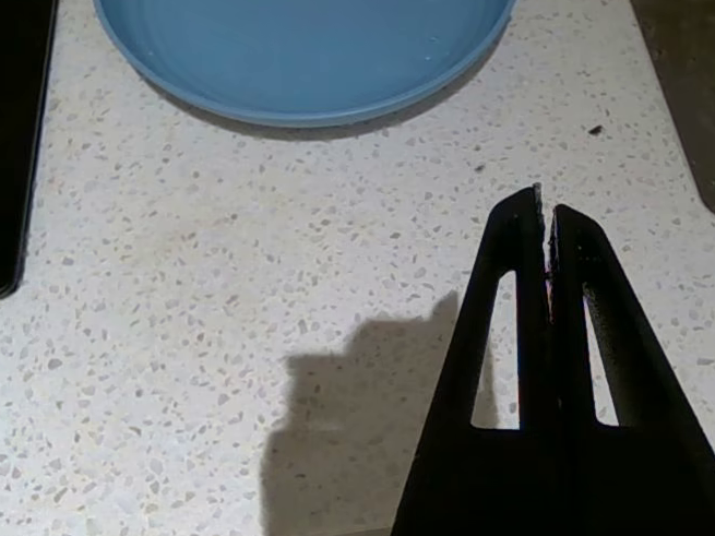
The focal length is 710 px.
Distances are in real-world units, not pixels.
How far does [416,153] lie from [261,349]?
11.1 cm

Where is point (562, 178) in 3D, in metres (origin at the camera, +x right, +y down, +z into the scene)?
(0.092, -0.040, 0.310)

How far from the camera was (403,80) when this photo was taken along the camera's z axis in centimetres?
33.6

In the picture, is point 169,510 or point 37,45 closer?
point 169,510

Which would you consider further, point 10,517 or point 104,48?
point 104,48

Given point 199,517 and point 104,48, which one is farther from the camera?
point 104,48

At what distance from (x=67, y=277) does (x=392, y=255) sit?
0.432 ft

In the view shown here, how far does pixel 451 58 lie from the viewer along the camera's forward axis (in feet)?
1.102

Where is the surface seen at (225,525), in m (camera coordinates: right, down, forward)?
(-0.044, 0.089, 0.257)

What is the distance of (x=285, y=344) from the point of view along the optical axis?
286 mm

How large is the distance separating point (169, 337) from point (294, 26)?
0.170 m

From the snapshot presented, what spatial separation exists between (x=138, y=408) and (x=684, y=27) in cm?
58.7

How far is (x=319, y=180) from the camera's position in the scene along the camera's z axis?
321mm

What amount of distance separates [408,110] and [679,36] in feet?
1.375

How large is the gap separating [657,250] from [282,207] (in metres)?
0.163

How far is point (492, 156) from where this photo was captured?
31.9 cm

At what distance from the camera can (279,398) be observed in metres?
0.277

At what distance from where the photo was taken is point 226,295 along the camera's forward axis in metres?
0.299

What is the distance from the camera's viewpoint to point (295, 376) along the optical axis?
280mm

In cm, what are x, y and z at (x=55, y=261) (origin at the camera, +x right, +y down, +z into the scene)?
(-12.2, -0.3, 31.3)

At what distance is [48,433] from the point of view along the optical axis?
28.0 centimetres
